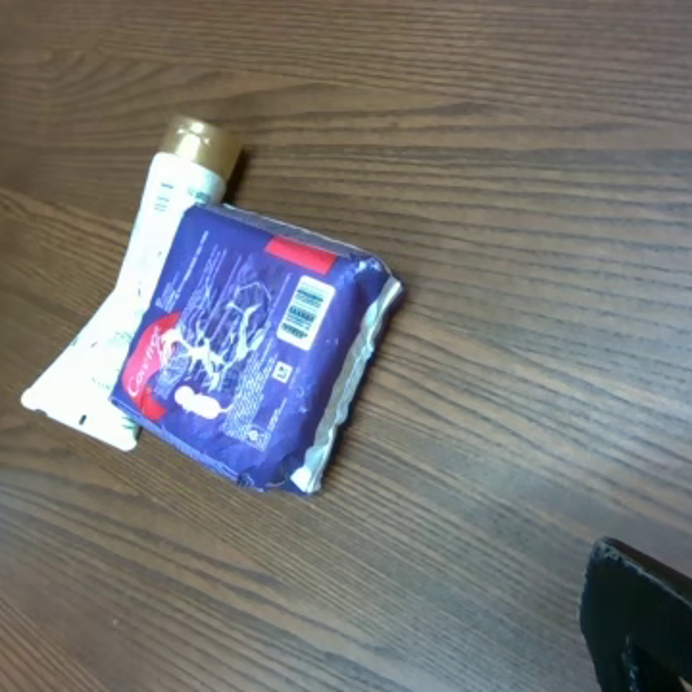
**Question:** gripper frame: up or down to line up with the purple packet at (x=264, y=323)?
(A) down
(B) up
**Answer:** (A)

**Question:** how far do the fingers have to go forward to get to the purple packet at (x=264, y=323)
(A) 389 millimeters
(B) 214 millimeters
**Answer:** (B)

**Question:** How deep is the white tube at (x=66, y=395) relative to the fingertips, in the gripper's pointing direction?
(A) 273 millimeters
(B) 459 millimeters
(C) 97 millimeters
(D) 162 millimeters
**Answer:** (A)

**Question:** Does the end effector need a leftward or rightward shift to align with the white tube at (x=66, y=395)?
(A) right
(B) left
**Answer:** (B)

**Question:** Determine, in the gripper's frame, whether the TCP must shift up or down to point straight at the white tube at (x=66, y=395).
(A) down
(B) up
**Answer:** (A)

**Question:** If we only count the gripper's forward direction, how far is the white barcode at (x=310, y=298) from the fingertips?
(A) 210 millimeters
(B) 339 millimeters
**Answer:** (A)

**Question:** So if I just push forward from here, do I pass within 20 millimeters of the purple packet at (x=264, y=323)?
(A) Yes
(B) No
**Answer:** (B)

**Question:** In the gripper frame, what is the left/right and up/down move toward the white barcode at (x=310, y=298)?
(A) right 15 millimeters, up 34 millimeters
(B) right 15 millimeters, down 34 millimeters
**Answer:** (B)

